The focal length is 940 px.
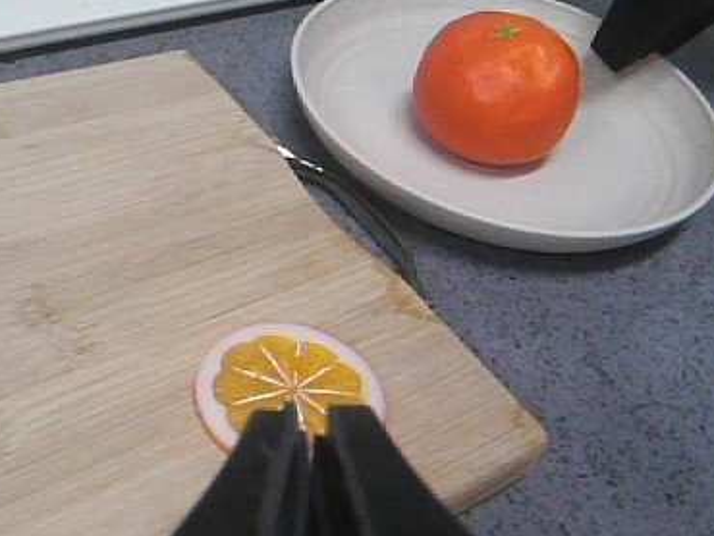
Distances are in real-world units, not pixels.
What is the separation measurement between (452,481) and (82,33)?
0.897 feet

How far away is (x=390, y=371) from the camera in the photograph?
1.012ft

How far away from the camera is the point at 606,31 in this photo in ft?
1.554

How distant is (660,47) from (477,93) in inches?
6.20

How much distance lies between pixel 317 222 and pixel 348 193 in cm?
4.3

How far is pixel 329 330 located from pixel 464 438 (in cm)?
5.7

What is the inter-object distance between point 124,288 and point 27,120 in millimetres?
98

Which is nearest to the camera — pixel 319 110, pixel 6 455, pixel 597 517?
pixel 6 455

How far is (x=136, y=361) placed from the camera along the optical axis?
0.959 ft

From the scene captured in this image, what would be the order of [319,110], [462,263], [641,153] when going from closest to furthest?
[462,263], [319,110], [641,153]

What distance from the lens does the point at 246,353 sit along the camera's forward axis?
11.71 inches

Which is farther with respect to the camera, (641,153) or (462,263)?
(641,153)

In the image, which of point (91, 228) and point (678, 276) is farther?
point (678, 276)

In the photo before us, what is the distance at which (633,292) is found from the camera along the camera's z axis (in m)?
0.387

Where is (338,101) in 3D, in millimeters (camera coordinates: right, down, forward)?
(-9, -78, 439)

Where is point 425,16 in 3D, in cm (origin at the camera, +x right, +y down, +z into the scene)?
(3.6, -13.1, 49.4)

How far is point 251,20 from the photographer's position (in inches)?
19.11

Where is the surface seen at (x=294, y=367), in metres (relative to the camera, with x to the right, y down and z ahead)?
(-0.020, 0.031, 0.297)

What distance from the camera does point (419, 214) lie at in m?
0.375

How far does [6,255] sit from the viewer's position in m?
0.314

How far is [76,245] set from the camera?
0.323m

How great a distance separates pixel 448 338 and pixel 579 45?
238 mm

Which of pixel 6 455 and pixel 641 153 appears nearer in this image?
pixel 6 455
